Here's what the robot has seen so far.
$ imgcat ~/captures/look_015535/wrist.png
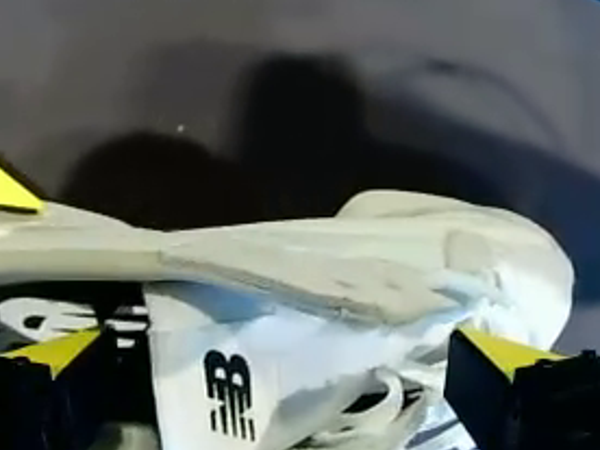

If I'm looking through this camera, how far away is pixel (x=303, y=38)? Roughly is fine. 20cm
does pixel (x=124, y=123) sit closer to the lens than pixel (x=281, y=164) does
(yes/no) yes
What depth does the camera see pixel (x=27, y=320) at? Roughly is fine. 12cm
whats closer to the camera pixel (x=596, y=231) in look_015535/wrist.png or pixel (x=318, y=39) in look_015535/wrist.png pixel (x=318, y=39) in look_015535/wrist.png
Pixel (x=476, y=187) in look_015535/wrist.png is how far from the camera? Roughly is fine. 24cm
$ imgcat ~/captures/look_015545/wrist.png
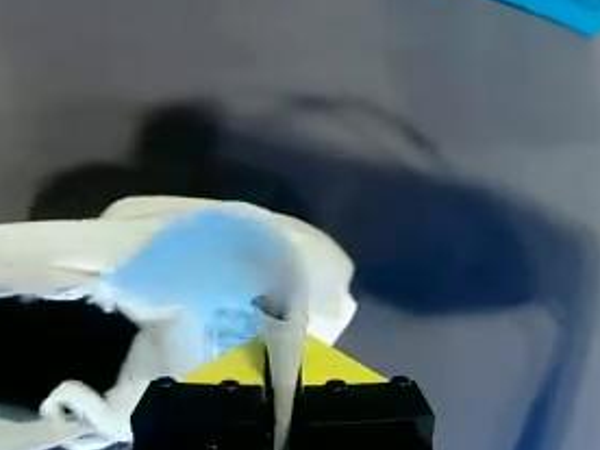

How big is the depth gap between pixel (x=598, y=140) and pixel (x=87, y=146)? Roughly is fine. 25cm
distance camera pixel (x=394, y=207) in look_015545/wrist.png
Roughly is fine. 30cm
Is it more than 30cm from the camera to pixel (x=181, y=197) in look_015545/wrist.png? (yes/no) no
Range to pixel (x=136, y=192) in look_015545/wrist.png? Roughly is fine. 22cm
